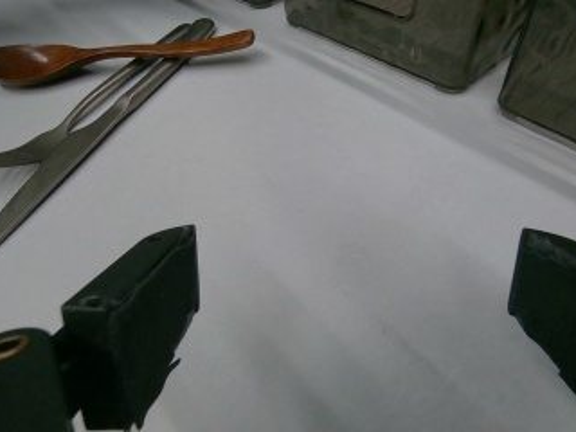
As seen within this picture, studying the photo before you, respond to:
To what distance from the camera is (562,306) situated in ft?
0.251

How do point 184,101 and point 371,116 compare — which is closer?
point 371,116

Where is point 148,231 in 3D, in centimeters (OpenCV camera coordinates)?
(-6.0, 0.7, 17.4)

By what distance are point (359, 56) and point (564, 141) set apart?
0.128 m

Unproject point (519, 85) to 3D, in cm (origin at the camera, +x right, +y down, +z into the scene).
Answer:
(11.0, -6.2, 17.8)

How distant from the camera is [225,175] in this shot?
0.625ft

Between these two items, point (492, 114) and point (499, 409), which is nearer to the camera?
point (499, 409)

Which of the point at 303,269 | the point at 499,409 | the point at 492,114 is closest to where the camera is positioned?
the point at 499,409

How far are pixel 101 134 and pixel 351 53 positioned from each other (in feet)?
0.517

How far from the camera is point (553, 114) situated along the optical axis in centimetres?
17.3

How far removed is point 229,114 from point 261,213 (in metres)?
0.078

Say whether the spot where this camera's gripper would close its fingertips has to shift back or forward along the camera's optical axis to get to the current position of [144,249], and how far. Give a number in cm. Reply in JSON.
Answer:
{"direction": "back", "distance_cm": 3.2}

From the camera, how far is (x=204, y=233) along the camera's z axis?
169 mm

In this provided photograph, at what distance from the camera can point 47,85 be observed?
26.7 cm

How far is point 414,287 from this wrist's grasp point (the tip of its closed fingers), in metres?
0.045

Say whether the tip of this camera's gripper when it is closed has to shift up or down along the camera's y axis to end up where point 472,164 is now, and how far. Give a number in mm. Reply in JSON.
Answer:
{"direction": "up", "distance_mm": 30}

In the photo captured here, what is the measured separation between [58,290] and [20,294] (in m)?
0.015

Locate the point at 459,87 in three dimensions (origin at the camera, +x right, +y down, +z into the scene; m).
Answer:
(0.094, -0.070, 0.207)

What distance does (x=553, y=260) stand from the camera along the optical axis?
0.079 m

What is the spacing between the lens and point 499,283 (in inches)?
5.35

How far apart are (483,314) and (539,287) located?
50mm

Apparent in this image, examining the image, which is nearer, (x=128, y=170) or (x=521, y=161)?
(x=521, y=161)

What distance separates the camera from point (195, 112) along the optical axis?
0.228 meters

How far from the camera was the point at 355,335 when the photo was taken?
131 millimetres

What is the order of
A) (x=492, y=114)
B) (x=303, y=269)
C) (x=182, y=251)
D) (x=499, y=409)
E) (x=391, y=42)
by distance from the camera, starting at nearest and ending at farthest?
1. (x=182, y=251)
2. (x=499, y=409)
3. (x=303, y=269)
4. (x=492, y=114)
5. (x=391, y=42)

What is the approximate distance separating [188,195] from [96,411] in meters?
0.130

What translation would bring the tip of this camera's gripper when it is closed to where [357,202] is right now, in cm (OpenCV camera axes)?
(1.4, -1.2, 5.7)
